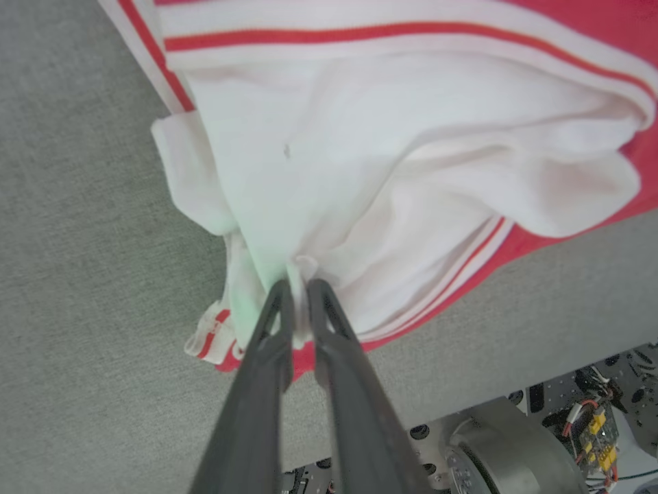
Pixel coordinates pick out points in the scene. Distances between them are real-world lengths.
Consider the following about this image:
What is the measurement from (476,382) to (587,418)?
54.6 centimetres

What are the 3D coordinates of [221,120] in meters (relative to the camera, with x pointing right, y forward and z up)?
(-0.032, 0.098, 0.038)

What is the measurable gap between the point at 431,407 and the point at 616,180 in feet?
0.492

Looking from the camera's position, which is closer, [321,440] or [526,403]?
[321,440]

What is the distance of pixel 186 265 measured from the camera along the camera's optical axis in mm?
143

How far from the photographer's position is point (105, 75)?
0.106m

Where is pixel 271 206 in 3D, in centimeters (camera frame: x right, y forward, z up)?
(-1.9, 10.8, 1.3)

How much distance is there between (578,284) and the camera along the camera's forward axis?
0.191 m

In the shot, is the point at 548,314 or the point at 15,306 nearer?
the point at 15,306

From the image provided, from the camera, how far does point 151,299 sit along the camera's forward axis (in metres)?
0.145

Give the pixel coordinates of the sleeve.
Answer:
(348,172)

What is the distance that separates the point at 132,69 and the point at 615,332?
29.1 cm

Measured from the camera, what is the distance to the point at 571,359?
215 millimetres

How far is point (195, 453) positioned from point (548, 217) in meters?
0.209

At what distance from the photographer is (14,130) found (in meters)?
0.106

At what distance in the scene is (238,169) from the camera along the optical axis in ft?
0.337

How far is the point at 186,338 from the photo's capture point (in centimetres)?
15.4

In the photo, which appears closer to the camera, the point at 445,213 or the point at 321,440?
the point at 445,213
